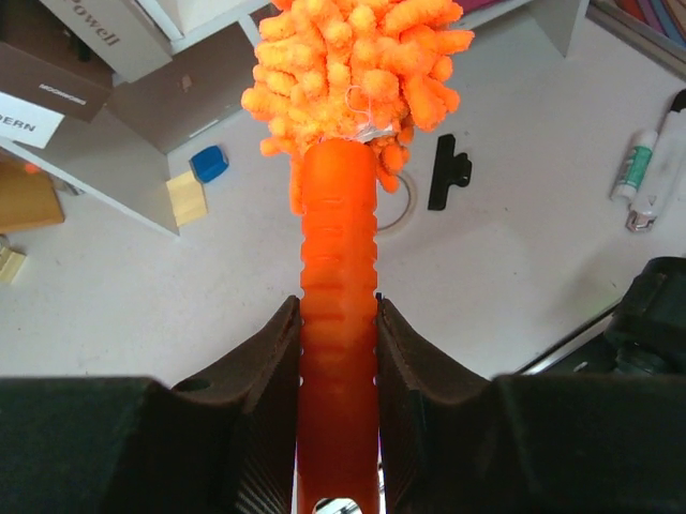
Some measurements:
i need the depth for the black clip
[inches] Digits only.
19.5
